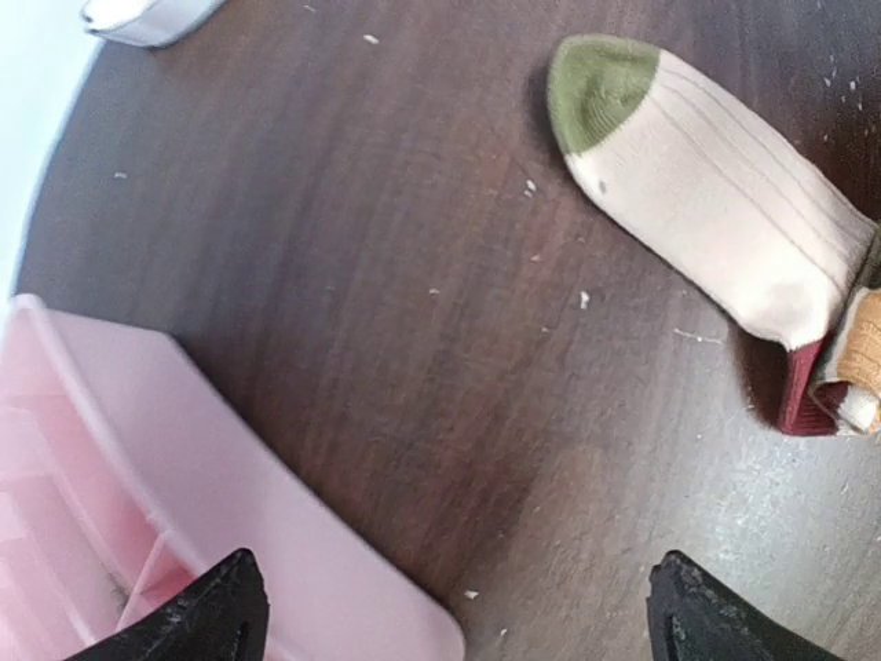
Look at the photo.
Input: In the camera's view, which direction should the gripper travel to reach the striped sock at pixel (686,168), left or right?
Output: right
Input: If you were moving the striped sock at pixel (686,168) instead, would you move it left or right, as the camera sees it, to put it dead centre?
Output: left
